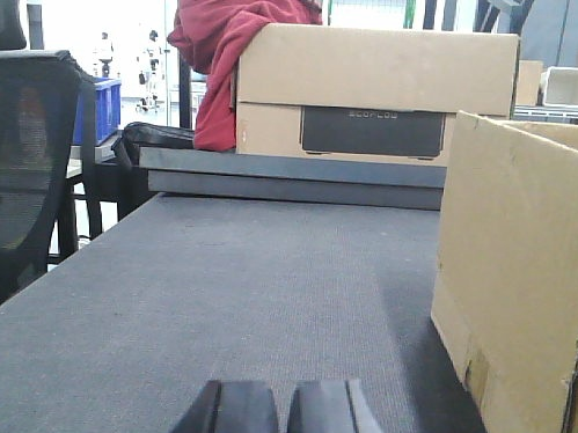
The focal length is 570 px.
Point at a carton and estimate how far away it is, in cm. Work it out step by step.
Pixel: (365, 95)
Endpoints: (238, 89), (511, 102)
Size in the image = √((511 − 238)² + (102 − 89)²) = 273 px
True size ≈ 45.2 cm
Depth = focal length × true size / size in the image = 570 × 45.2 / 273 = 94.4 cm
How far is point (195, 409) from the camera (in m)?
0.094
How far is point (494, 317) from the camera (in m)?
0.372
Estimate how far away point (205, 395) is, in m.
0.097
